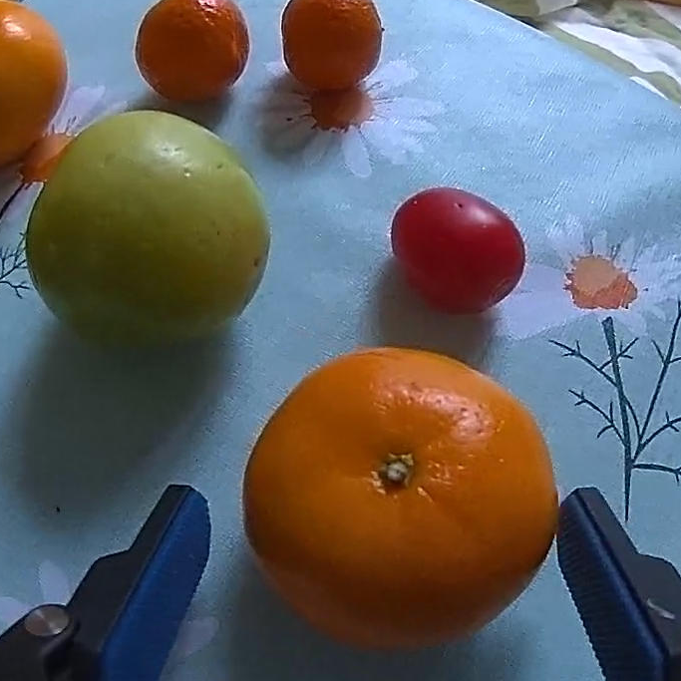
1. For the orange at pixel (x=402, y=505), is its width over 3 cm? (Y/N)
Y.
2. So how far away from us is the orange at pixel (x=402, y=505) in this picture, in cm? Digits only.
9.4
